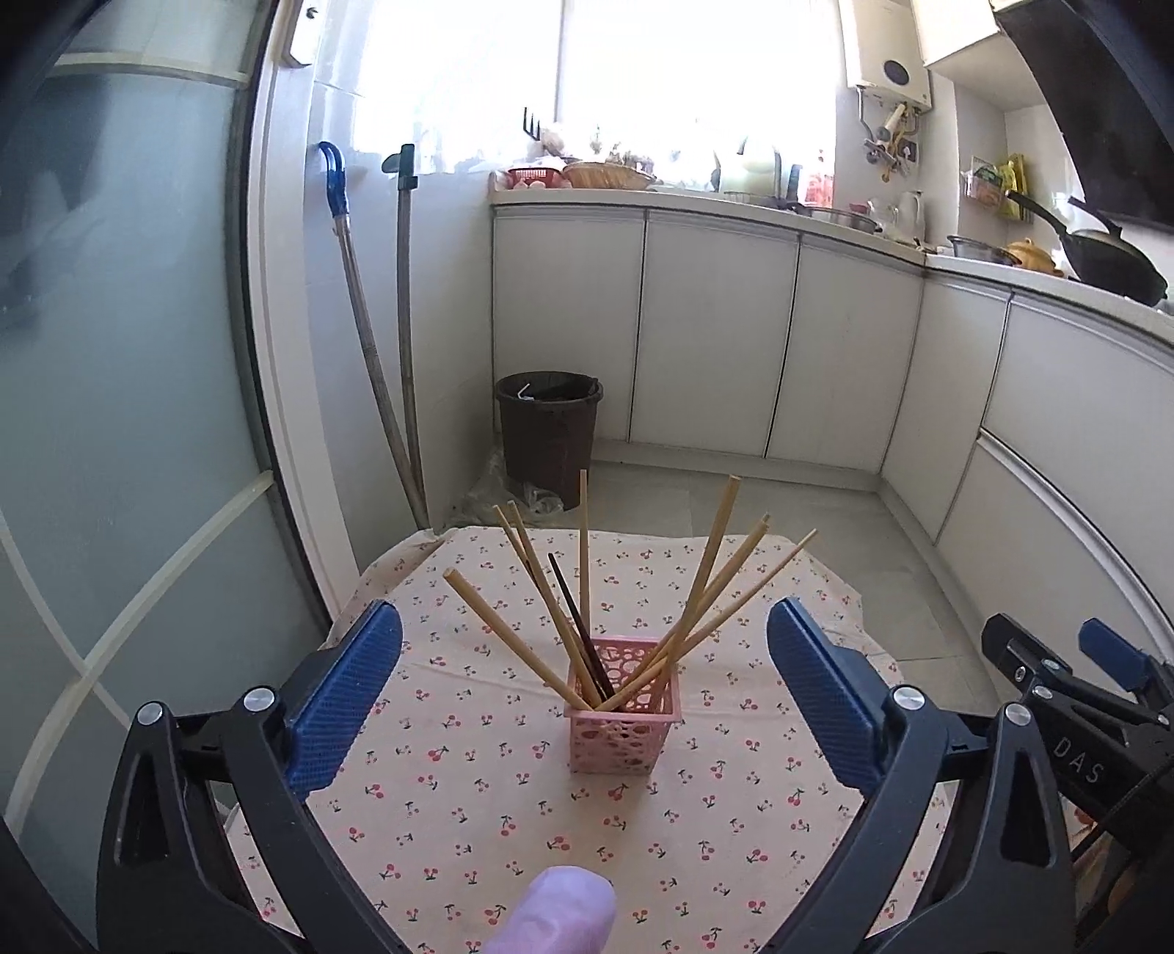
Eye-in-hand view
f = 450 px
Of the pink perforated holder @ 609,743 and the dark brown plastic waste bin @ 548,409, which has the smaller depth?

The pink perforated holder

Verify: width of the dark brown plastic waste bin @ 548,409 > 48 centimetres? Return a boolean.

False

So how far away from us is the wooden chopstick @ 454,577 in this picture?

About 22.0 centimetres

